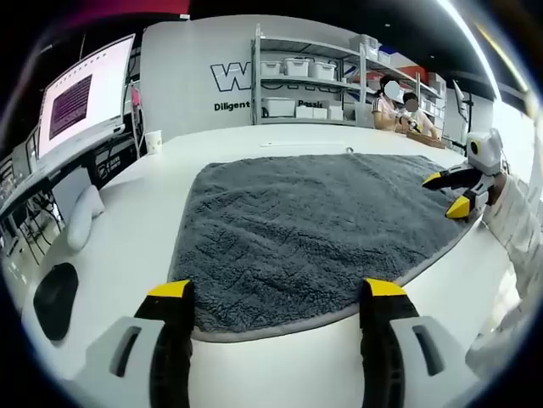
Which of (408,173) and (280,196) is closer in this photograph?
(280,196)

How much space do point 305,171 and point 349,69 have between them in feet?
10.962

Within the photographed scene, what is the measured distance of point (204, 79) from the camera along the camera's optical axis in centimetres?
200.7

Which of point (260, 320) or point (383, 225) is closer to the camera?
point (260, 320)

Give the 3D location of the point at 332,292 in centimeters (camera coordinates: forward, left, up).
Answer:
(11.0, -4.0, -6.2)

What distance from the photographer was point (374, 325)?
2.38 inches

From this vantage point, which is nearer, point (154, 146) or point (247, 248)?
point (247, 248)

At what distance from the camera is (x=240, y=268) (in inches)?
5.15

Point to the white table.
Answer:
(281, 374)

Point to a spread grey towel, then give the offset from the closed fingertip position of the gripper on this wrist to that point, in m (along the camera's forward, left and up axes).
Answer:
(313, 229), offset (0.046, -0.040, 0.025)

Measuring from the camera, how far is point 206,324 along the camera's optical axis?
0.088 metres

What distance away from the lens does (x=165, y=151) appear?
548mm

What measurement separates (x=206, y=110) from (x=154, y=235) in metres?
2.663

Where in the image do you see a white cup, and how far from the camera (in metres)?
(153, 140), 0.518 metres

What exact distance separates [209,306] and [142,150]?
277.3 centimetres

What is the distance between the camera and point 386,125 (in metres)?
1.263

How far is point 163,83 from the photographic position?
5.814 ft

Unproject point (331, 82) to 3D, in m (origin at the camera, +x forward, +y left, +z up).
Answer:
(1.888, -0.740, 1.594)

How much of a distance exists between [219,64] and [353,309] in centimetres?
293.0

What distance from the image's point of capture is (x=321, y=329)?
0.296 ft
